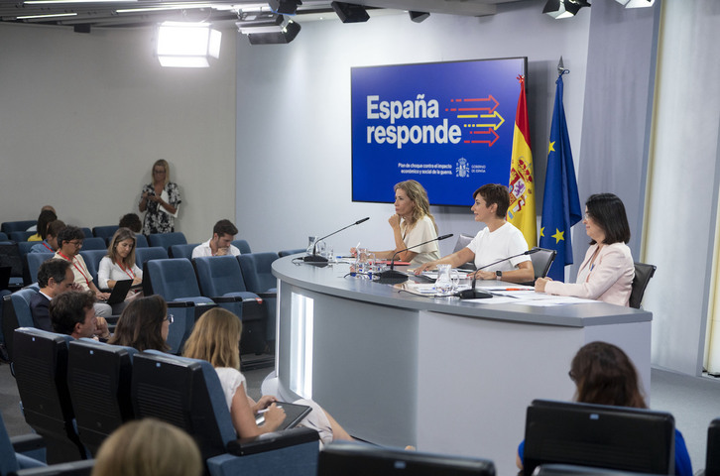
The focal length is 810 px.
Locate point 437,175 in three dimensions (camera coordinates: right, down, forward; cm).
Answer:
(80, -65, 835)

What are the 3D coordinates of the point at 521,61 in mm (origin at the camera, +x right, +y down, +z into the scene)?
(1507, -1646, 7566)

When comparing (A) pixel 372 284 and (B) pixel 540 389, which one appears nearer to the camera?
(B) pixel 540 389

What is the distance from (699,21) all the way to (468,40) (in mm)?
2455

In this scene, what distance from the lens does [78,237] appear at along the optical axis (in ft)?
20.9

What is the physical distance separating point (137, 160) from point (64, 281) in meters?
6.91

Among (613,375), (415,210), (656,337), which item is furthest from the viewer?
(656,337)

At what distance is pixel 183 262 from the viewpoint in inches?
275

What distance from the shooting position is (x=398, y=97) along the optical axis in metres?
8.61

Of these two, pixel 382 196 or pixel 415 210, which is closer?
pixel 415 210

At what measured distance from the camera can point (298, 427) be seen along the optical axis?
340 centimetres

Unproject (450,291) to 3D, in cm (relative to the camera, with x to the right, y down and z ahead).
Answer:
(49, 28, 434)

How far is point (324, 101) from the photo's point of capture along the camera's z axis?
10008mm

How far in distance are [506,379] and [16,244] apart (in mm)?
6017

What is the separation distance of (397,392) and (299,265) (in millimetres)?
1695

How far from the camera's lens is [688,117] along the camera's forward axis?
668 cm

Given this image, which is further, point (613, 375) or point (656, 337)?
point (656, 337)

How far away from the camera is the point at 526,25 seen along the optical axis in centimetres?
784

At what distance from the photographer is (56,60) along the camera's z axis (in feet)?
37.0

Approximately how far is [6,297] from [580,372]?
376 centimetres

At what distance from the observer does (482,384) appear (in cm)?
405

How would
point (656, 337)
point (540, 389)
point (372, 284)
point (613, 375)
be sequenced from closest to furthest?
point (613, 375), point (540, 389), point (372, 284), point (656, 337)

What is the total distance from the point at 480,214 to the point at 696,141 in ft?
8.26
